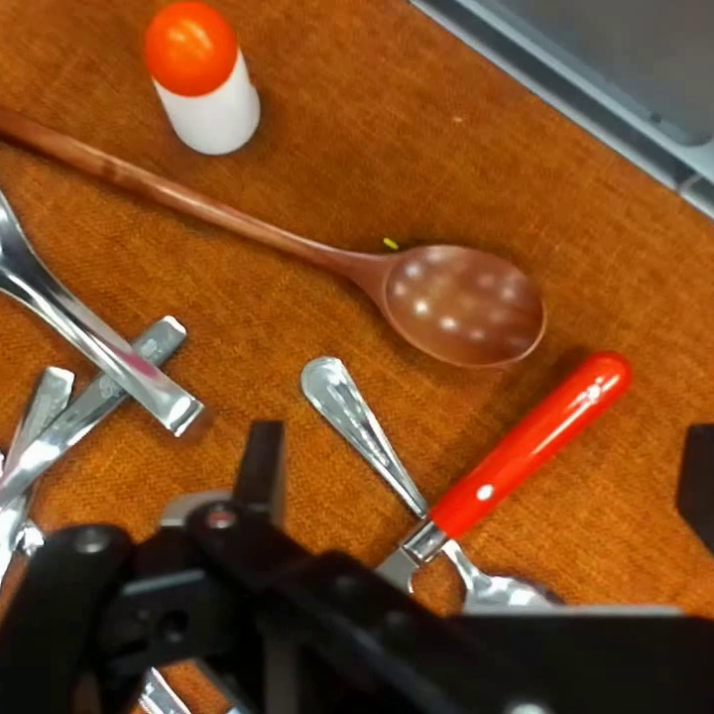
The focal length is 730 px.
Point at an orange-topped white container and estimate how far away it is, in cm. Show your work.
Position in the image: (195, 62)
Endpoints: (159, 95), (243, 60)
Apparent size = sqrt((243 - 159)^2 + (95 - 60)^2) = 91 px
Real size ≈ 2.9 cm
Distance from the camera = focal length * real size / apparent size = 730 * 2.9 / 91 = 23.3 cm
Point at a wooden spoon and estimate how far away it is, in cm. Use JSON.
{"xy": [455, 298], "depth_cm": 25.2}
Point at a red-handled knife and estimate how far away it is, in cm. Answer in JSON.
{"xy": [587, 393], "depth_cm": 24.1}
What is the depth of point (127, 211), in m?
0.269
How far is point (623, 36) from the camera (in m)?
0.240
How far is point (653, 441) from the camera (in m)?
0.261
